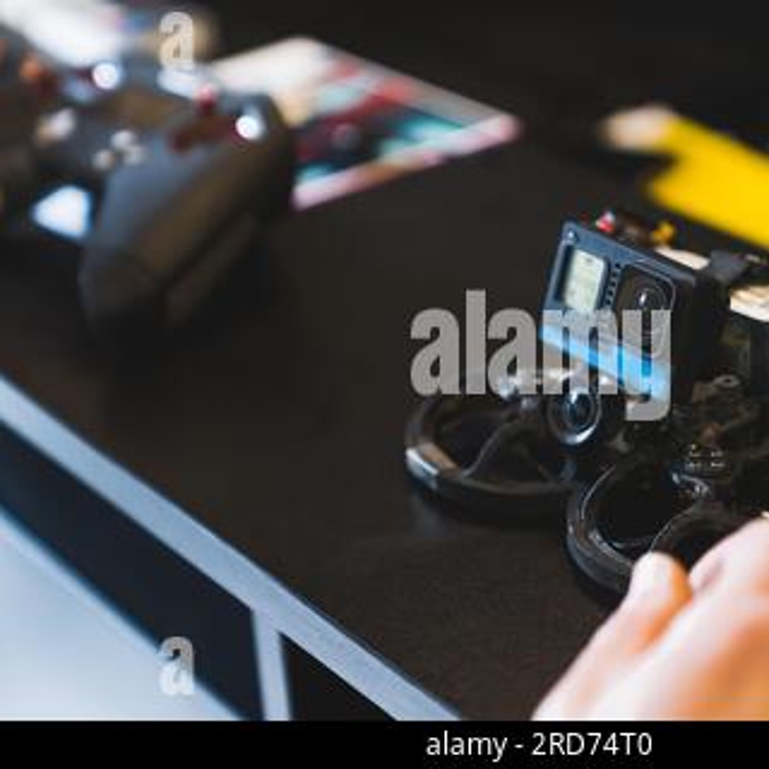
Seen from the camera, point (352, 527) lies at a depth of 40.9 inches.
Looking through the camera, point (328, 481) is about 42.0 inches away.
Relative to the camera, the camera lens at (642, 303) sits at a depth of 38.6 inches.
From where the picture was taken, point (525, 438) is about 41.3 inches away.
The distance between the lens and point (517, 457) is 41.5 inches.
